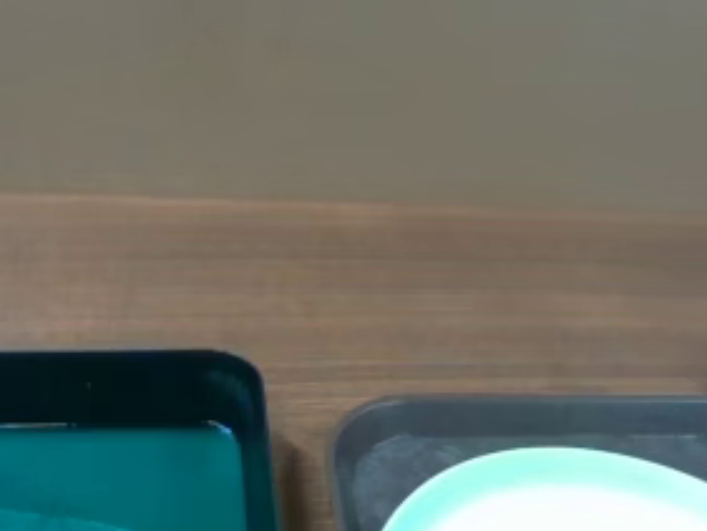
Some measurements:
the point at <320, 222> camera range ... 59.6 centimetres.
depth reading for the point at <129, 305> ... 47.0 centimetres.
measured depth of the point at <537, 127> ... 62.2 centimetres.
lens-to-point at <569, 212> distance ... 65.2 centimetres.
the point at <182, 466> depth value ... 34.9 centimetres.
depth of the point at <187, 265> ... 51.9 centimetres.
the point at <61, 439> range from camera ... 35.5 centimetres.
